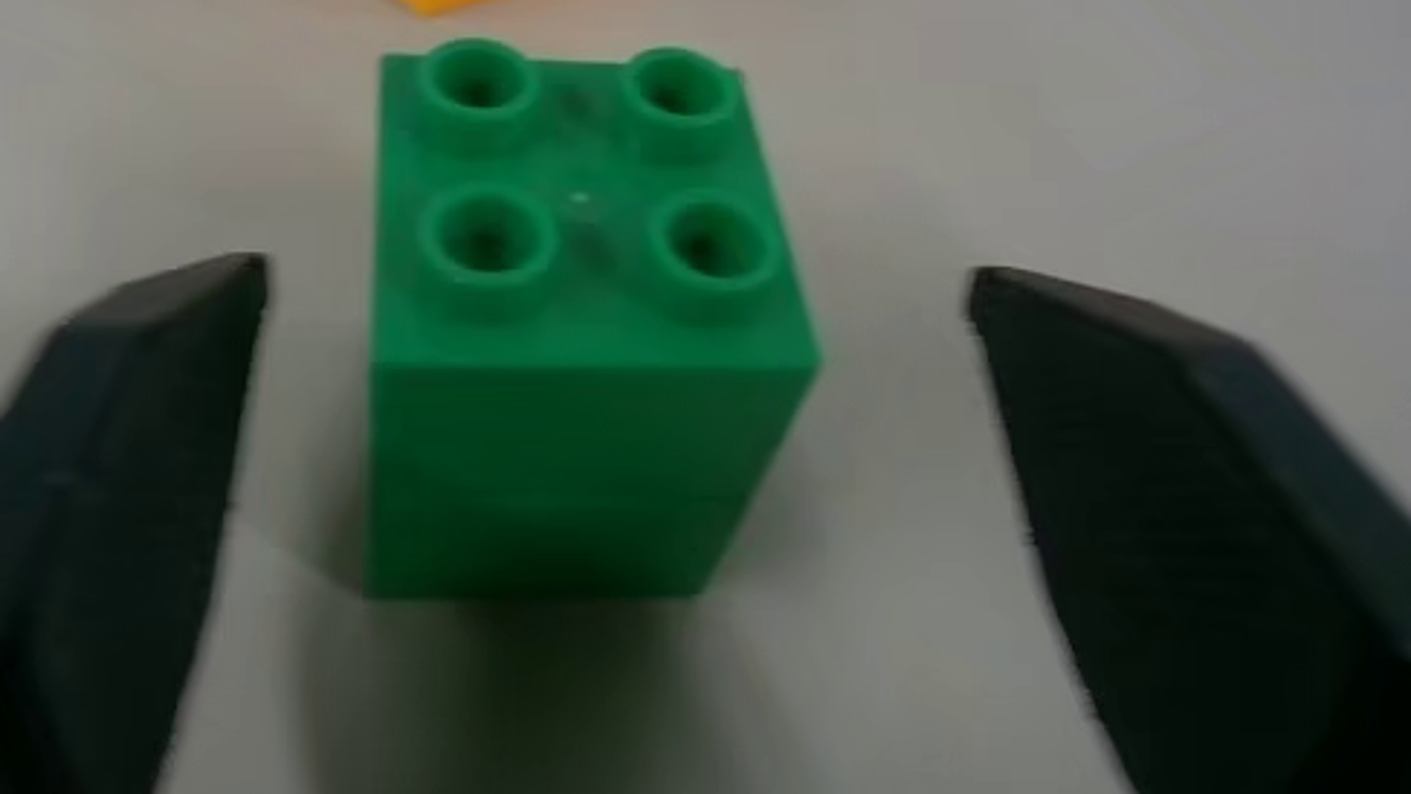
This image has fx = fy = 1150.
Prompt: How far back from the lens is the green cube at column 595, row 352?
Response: Roughly 85 mm

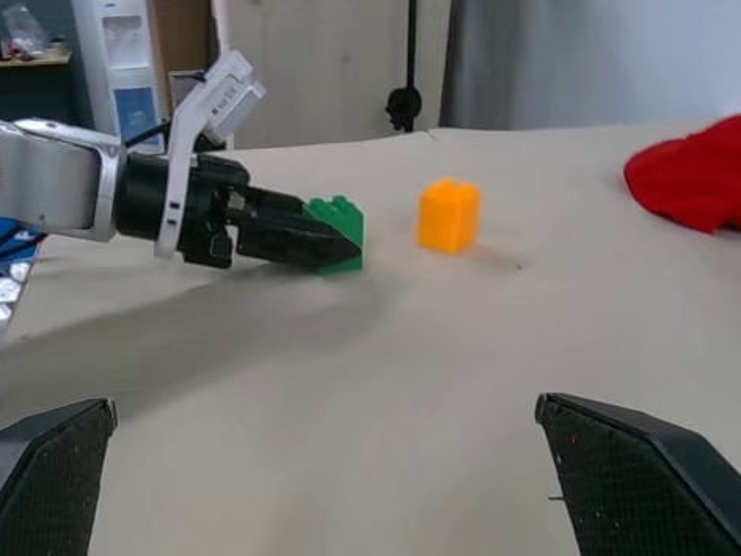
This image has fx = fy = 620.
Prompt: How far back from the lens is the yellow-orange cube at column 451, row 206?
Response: Roughly 413 mm

